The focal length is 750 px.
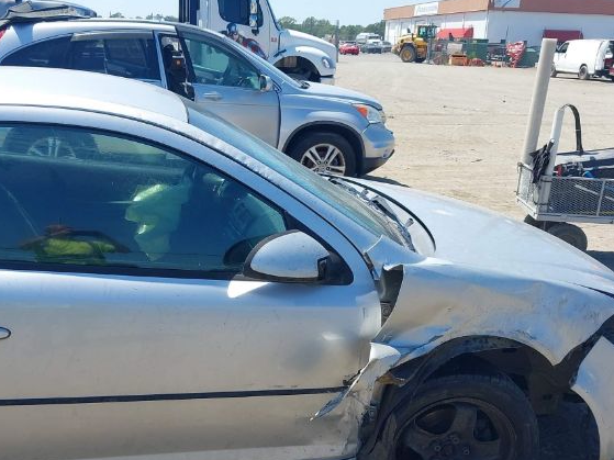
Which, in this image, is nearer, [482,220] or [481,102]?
[482,220]

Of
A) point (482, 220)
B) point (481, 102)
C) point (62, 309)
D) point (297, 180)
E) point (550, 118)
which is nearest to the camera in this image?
point (62, 309)

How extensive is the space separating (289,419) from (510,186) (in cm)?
780

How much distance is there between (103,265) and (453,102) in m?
20.3

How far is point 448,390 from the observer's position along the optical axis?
9.60 ft

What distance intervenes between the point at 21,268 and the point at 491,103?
2079cm

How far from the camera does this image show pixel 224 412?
2672mm

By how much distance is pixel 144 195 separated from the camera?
9.09 ft

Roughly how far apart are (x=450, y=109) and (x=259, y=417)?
1806 cm

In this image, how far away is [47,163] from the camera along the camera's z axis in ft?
8.75

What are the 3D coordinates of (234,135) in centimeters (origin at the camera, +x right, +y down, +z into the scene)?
(-32, -41, 324)

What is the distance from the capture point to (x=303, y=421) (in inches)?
110

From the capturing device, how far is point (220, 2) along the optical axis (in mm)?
16002

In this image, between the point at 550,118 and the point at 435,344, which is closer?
the point at 435,344

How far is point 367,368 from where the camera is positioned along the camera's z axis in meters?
2.70

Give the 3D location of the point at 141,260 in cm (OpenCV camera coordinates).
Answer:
(-59, 11, 262)

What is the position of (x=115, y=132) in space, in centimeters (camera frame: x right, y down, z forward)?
(-69, -35, 266)

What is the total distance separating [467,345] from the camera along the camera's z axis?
9.48ft

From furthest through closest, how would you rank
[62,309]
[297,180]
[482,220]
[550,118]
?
[550,118], [482,220], [297,180], [62,309]

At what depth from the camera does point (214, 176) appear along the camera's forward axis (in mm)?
2741

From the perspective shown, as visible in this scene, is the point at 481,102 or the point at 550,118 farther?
the point at 481,102

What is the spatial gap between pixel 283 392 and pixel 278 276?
1.46 ft

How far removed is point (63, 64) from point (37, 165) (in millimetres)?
4879
